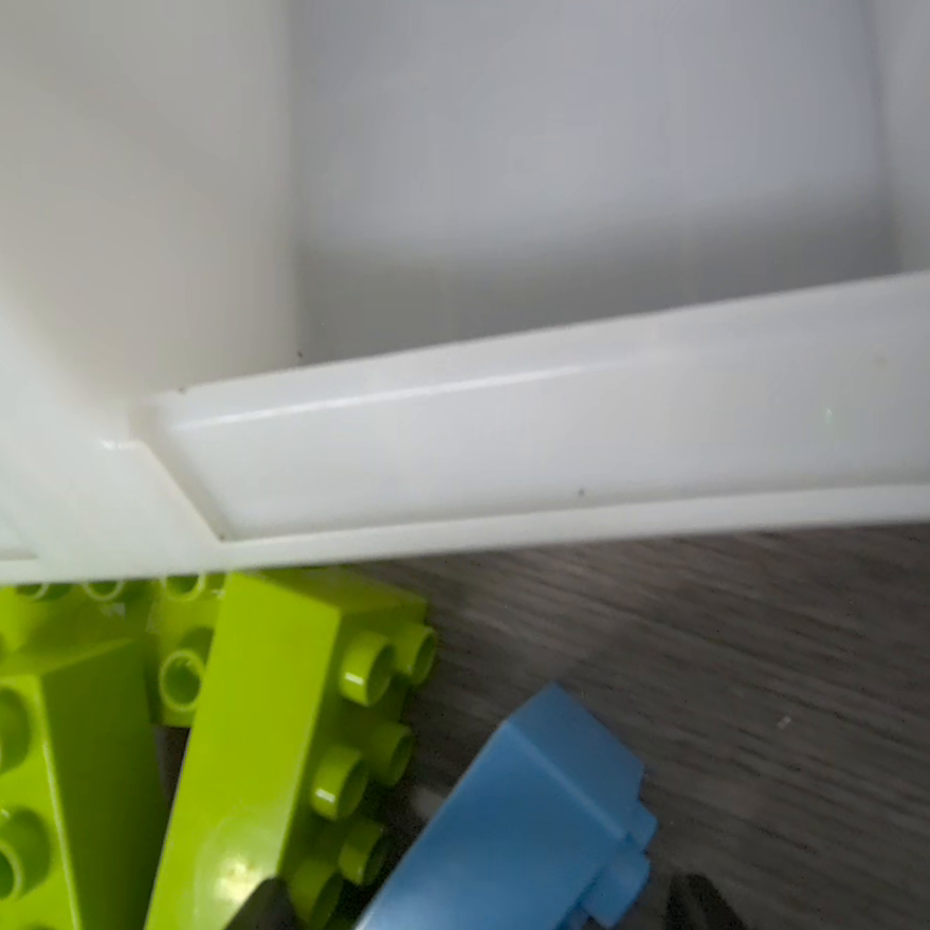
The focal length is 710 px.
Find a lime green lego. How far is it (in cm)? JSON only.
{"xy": [322, 642], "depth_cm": 9.7}
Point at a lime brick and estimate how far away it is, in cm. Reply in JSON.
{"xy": [12, 744], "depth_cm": 9.6}
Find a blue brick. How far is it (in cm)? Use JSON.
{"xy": [526, 858], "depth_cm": 8.7}
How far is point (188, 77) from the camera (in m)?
0.106
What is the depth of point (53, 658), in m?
0.107
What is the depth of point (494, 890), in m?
0.088
